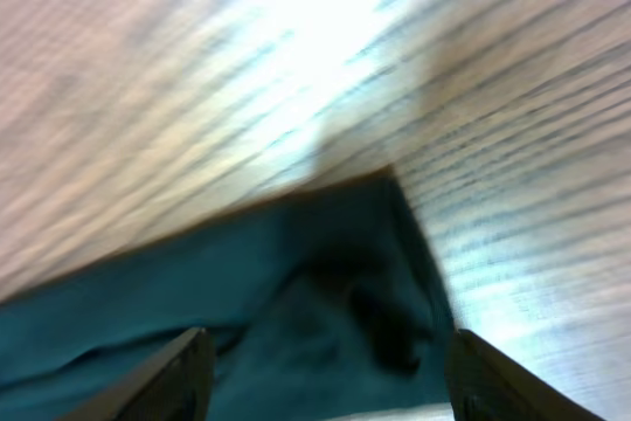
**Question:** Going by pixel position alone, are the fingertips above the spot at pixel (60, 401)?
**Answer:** Yes.

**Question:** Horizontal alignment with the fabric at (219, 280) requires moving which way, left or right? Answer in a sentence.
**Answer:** Relative to the end effector, the fabric at (219, 280) falls on the left.

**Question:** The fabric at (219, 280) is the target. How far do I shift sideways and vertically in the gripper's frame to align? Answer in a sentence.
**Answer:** In the tool frame, pointing the fingers straight at the fabric at (219, 280) calls for a shift of 5.2 centimeters left and 3.4 centimeters down.

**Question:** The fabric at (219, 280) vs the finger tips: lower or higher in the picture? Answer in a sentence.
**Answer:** In the picture, the fabric at (219, 280) appears higher than the finger tips.

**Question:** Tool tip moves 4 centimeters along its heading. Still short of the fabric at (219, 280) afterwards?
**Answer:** Yes.

